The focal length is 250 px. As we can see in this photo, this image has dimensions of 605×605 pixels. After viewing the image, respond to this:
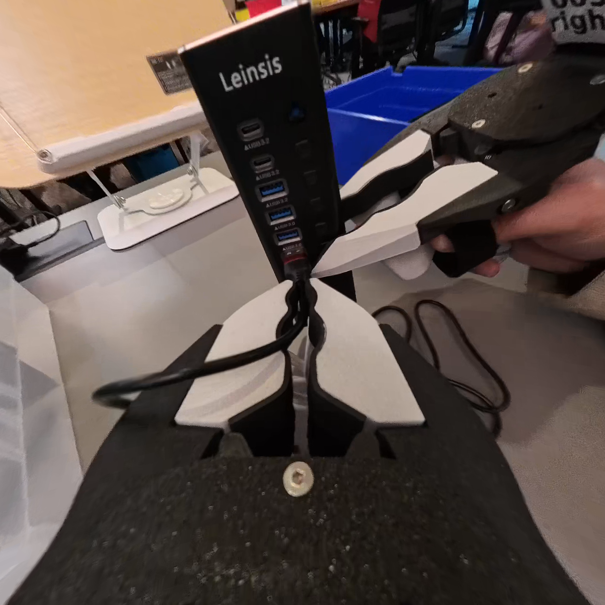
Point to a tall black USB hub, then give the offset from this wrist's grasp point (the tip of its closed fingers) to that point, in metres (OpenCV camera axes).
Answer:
(271, 164), offset (-0.013, -0.054, -0.025)

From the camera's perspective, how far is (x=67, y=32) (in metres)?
0.263

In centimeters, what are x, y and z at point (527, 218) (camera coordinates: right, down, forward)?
(11.5, -4.3, 13.0)

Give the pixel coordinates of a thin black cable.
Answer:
(475, 354)

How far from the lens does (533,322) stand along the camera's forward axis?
0.213 meters

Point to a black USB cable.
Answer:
(229, 360)

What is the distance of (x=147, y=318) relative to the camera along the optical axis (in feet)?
0.914

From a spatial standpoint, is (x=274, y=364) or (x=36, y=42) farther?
(x=36, y=42)

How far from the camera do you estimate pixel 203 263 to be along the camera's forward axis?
326 millimetres

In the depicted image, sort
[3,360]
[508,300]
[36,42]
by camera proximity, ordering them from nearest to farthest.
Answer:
[3,360], [508,300], [36,42]

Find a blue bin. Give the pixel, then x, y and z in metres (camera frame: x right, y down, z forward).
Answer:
(376, 121), at (0.083, -0.203, 0.283)

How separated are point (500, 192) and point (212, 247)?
12.49 inches

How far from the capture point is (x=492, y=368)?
0.194 meters

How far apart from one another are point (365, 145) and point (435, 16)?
10.164ft

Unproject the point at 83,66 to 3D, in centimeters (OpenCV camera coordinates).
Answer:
(-23.5, -25.4, 27.3)

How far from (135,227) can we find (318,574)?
0.479 m

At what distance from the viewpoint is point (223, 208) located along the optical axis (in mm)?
412

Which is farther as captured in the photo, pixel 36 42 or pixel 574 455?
pixel 36 42

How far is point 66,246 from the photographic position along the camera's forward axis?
1.317ft

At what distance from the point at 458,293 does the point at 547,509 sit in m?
0.161

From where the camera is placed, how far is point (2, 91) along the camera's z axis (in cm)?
25.0
